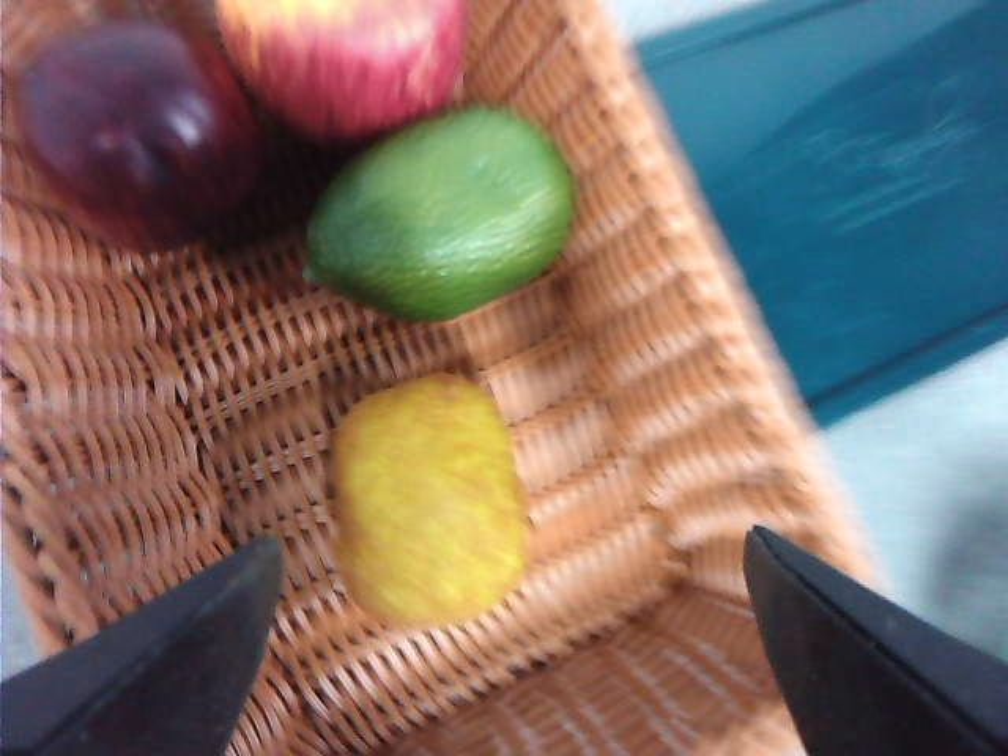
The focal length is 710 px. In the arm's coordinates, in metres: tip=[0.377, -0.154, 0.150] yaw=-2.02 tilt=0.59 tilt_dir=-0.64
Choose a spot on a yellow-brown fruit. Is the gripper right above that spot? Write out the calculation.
Yellow-brown fruit: pixel (430, 498)
Going straight down, the gripper lands at: (488, 548)
Offset right in the picture ≈ -0.015 m
Offset up in the picture ≈ 0.013 m
Picture right, in the arm's axes = (cos(yaw), sin(yaw)) = (cos(-2.02), sin(-2.02)) = (-0.434, -0.901)
Picture up, in the arm's axes = (-sin(yaw), cos(yaw)) = (0.901, -0.434)
Move = offset right · picture right + offset up · picture up = -0.015 · (-0.434, -0.901) + 0.013 · (0.901, -0.434) = (0.018, 0.008) m
Target = tip + move = (0.377, -0.154) + (0.018, 0.008) = (0.395, -0.146) m
Distance to move = √(0.018² + 0.008²) = 0.01970 m
Lined up (within 0.02 m)? 0.01970 < 0.02, so yes
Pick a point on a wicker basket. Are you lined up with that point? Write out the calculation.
Wicker basket: pixel (632, 396)
Going straight down, the gripper lands at: (488, 548)
Offset right in the picture ≈ 0.051 m
Offset up in the picture ≈ 0.049 m
Picture right, in the arm's axes = (cos(yaw), sin(yaw)) = (cos(-2.02), sin(-2.02)) = (-0.434, -0.901)
Picture up, in the arm's axes = (-sin(yaw), cos(yaw)) = (0.901, -0.434)
Move = offset right · picture right + offset up · picture up = 0.051 · (-0.434, -0.901) + 0.049 · (0.901, -0.434) = (0.022, -0.067) m
Target = tip + move = (0.377, -0.154) + (0.022, -0.067) = (0.399, -0.221) m
Distance to move = √(0.022² + (-0.067)²) = 0.071 m
Lined up (within 0.02 m)? 0.071 ≥ 0.02, so no
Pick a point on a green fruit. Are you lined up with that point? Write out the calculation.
Green fruit: pixel (443, 213)
Going straight down, the gripper lands at: (488, 548)
Offset right in the picture ≈ -0.013 m
Offset up in the picture ≈ 0.091 m
Picture right, in the arm's axes = (cos(yaw), sin(yaw)) = (cos(-2.02), sin(-2.02)) = (-0.434, -0.901)
Picture up, in the arm's axes = (-sin(yaw), cos(yaw)) = (0.901, -0.434)
Move = offset right · picture right + offset up · picture up = -0.013 · (-0.434, -0.901) + 0.091 · (0.901, -0.434) = (0.088, -0.028) m
Target = tip + move = (0.377, -0.154) + (0.088, -0.028) = (0.465, -0.182) m
Distance to move = √(0.088² + (-0.028)²) = 0.092 m
Lined up (within 0.02 m)? 0.092 ≥ 0.02, so no
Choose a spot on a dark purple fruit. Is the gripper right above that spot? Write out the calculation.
Dark purple fruit: pixel (136, 126)
Going straight down, the gripper lands at: (488, 548)
Offset right in the picture ≈ -0.091 m
Offset up in the picture ≈ 0.105 m
Picture right, in the arm's axes = (cos(yaw), sin(yaw)) = (cos(-2.02), sin(-2.02)) = (-0.434, -0.901)
Picture up, in the arm's axes = (-sin(yaw), cos(yaw)) = (0.901, -0.434)
Move = offset right · picture right + offset up · picture up = -0.091 · (-0.434, -0.901) + 0.105 · (0.901, -0.434) = (0.134, 0.036) m
Target = tip + move = (0.377, -0.154) + (0.134, 0.036) = (0.511, -0.118) m
Distance to move = √(0.134² + 0.036²) = 0.139 m
Lined up (within 0.02 m)? 0.139 ≥ 0.02, so no
